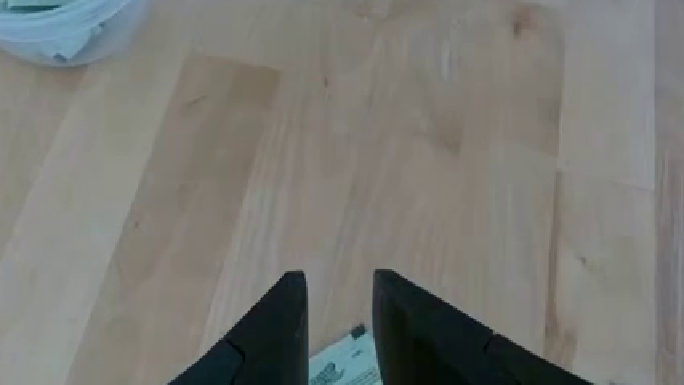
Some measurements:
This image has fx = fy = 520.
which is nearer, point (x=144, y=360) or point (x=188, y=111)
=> point (x=144, y=360)
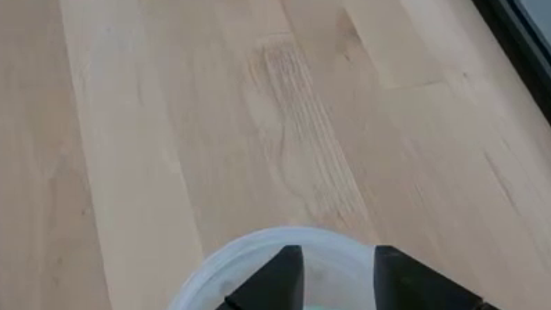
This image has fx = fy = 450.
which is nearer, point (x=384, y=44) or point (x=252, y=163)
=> point (x=252, y=163)
